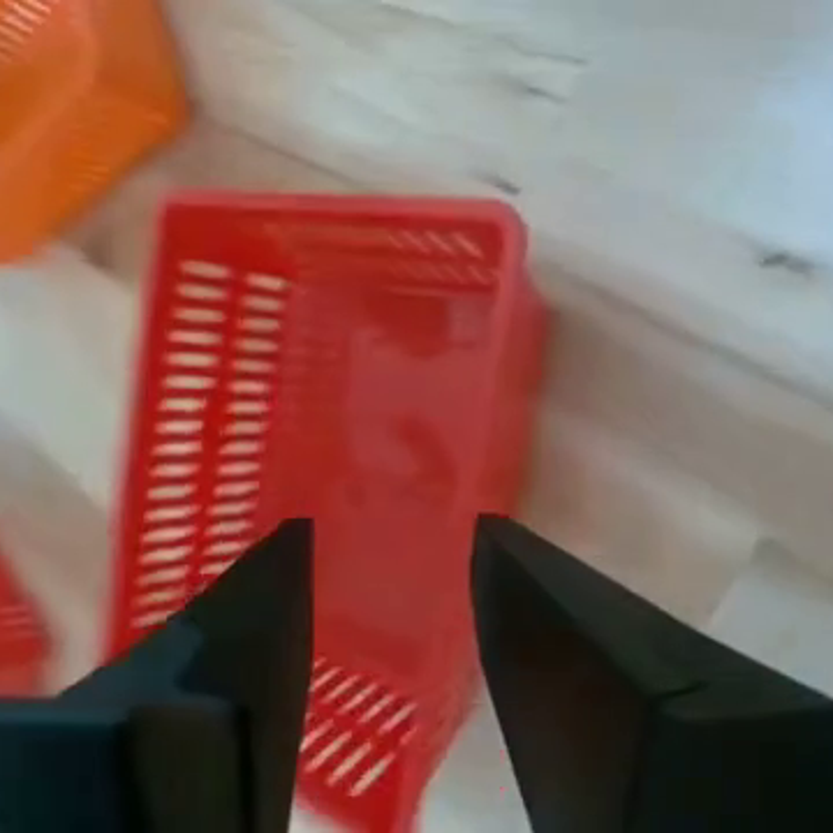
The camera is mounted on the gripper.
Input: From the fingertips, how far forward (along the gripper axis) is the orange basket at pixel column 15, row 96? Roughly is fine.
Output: Close to 30 cm.
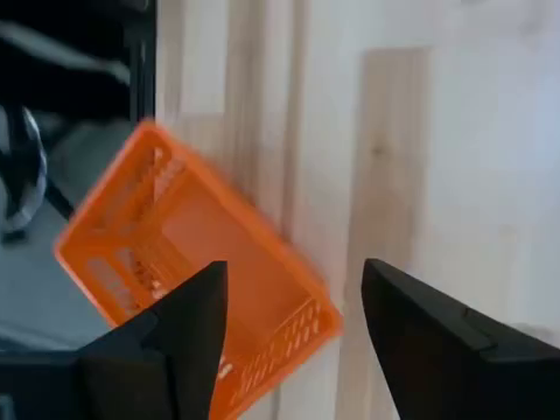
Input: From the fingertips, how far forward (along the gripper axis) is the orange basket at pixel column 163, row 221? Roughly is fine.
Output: Close to 18 cm.
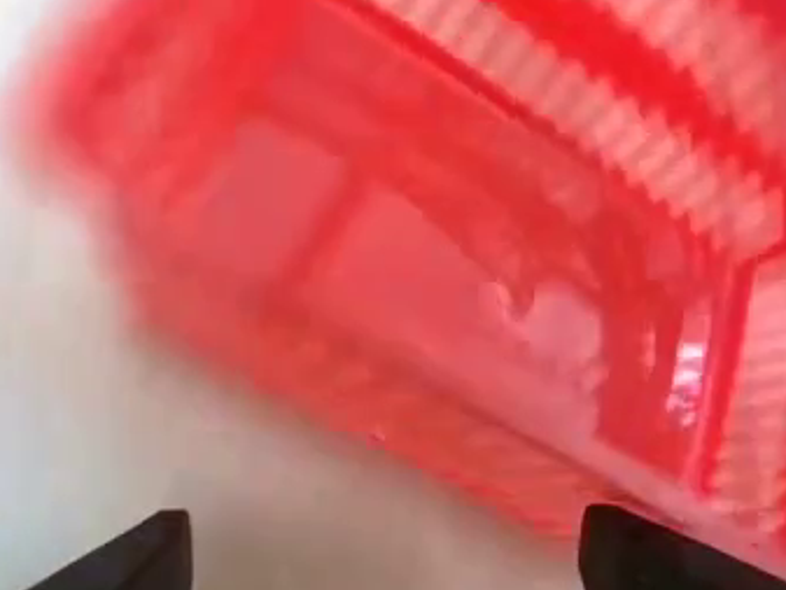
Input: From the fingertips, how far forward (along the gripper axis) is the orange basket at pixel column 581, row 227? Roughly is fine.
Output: Close to 8 cm.
